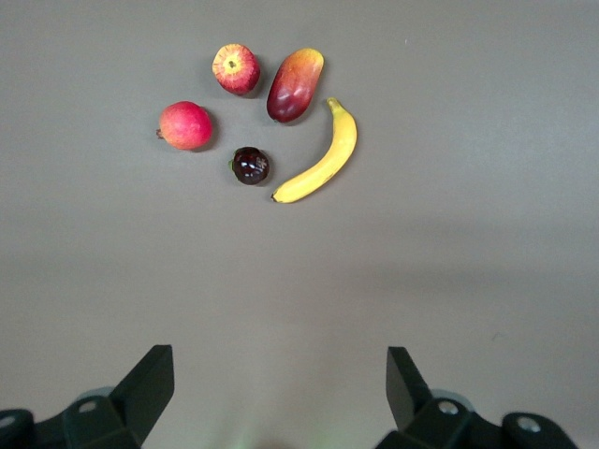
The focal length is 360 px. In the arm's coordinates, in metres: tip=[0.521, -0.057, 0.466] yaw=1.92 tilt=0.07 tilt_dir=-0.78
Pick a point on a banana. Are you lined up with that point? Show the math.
Banana: at (302, 184)
Going straight down, the gripper lands at: (313, 232)
Offset right in the picture ~ -0.014 m
Offset up in the picture ~ 0.083 m
Picture right, in the arm's axes = (cos(yaw), sin(yaw)) = (cos(1.92), sin(1.92)) = (-0.342, 0.940)
Picture up, in the arm's axes = (-sin(yaw), cos(yaw)) = (-0.940, -0.342)
Move = offset right * picture right + offset up * picture up = -0.014 * (-0.342, 0.940) + 0.083 * (-0.940, -0.342) = (-0.073, -0.042) m
Goal = tip + move = (0.521, -0.057) + (-0.073, -0.042) = (0.448, -0.099) m
Distance to move = sqrt((-0.073)**2 + (-0.042)**2) = 0.084 m
Lined up (within 0.02 m)? 0.084 >= 0.02, so no
